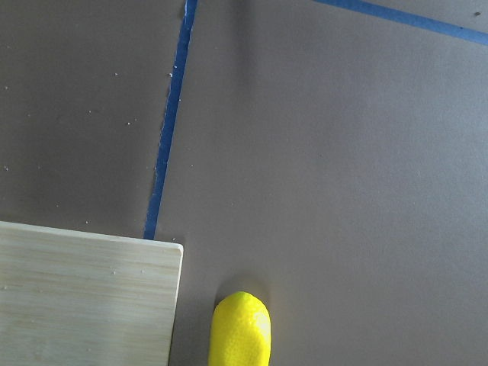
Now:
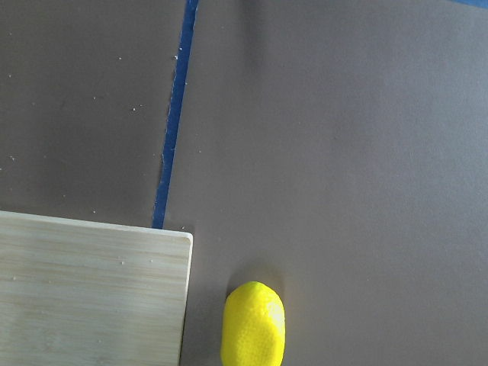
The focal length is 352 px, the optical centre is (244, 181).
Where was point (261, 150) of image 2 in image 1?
[250, 165]
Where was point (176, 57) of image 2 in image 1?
[171, 75]
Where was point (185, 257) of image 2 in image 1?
[176, 267]
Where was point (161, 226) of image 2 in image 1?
[152, 237]
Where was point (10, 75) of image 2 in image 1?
[6, 88]
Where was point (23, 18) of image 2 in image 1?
[21, 33]
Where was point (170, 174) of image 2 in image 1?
[162, 186]
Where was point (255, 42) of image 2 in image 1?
[247, 63]
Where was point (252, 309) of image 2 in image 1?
[239, 319]
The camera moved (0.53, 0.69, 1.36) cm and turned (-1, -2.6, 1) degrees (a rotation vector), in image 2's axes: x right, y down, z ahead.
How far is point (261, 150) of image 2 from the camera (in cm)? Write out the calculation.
Same point in image 1: (250, 165)
Lens distortion: small
Without the rotation = (250, 165) rotated by (1, 2.6, -1) degrees = (266, 159)
Parallax in y = 159 − 150 = 9 px, too small to triangulate
Depth by eye ≈ 31.3 cm
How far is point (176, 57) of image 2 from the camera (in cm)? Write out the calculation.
Same point in image 1: (171, 75)
Lens distortion: small
Without the rotation = (171, 75) rotated by (1, 2.6, -1) degrees = (185, 70)
Parallax in y = 70 − 57 = 13 px
Pixels from centre = 70 − 181 = -111 px
Depth = (focal length × move down − pixels from centre × move ahead) ÷ parallax = (352 × 0.69 − (-111) × 1.36) ÷ 13 = (242.88 − (-150.96)) ÷ 13 = 393.84 ÷ 13 = 30.3 cm
